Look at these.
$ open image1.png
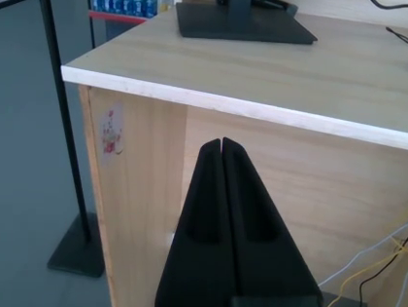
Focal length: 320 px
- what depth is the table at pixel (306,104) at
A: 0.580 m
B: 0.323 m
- B
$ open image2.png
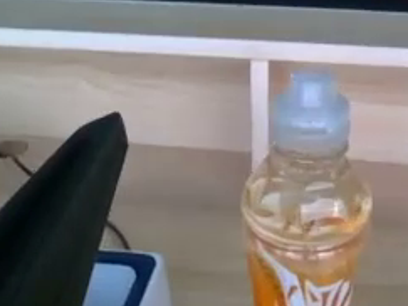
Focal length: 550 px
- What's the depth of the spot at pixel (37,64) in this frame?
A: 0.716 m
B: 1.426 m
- A
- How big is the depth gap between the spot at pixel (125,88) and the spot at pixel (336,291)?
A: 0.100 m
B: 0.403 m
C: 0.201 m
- B
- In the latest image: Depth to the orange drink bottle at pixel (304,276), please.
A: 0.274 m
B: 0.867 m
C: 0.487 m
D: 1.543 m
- A
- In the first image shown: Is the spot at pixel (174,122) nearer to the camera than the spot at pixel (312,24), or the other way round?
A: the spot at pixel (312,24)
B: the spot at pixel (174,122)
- A
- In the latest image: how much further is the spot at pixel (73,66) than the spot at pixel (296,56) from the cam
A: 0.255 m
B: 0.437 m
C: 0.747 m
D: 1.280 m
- A
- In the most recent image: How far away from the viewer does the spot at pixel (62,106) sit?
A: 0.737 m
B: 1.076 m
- A
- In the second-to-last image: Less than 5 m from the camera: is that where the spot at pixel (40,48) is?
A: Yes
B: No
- A
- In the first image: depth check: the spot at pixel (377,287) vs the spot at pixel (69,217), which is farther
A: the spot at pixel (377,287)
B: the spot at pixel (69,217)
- B
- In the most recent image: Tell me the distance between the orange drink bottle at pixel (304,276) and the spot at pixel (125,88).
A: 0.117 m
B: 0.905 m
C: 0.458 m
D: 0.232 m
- C
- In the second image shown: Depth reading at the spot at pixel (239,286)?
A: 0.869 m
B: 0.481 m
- B
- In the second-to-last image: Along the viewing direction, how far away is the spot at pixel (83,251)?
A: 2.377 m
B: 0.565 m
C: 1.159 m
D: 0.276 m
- C
